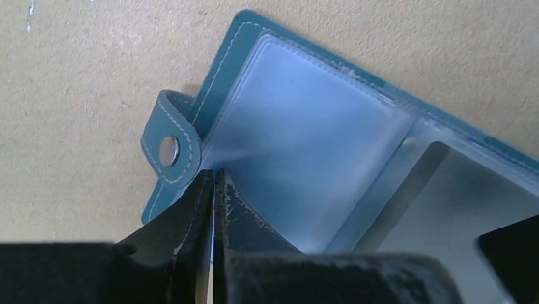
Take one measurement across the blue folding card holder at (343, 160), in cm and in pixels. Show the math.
Real span: about 13.0 cm
Edges: (157, 102), (503, 226)
Apparent span = sqrt((503 - 157)^2 + (226 - 102)^2) = 368 px
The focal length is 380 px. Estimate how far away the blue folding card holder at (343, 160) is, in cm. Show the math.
Depth = focal length * real span / apparent span = 380 * 13.0 / 368 = 13.4 cm
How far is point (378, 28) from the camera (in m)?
0.134
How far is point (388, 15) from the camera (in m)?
0.132
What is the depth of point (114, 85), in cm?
15.6
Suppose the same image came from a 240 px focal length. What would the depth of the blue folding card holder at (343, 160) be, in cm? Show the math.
Depth = focal length * real span / apparent span = 240 * 13.0 / 368 = 8.5 cm
